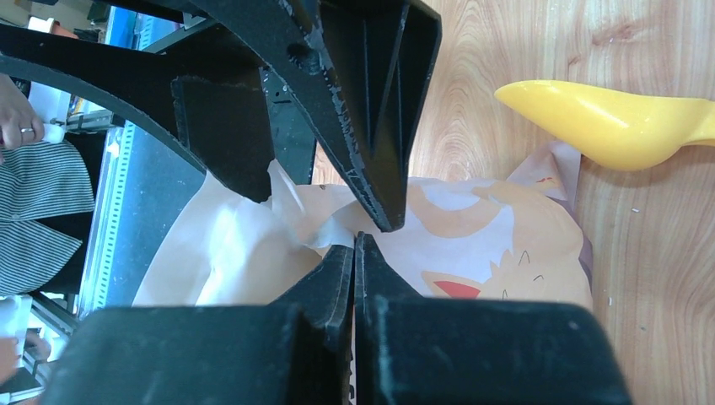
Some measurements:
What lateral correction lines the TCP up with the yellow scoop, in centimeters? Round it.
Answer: 17 centimeters right.
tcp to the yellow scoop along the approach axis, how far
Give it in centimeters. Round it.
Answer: ~9 centimeters.
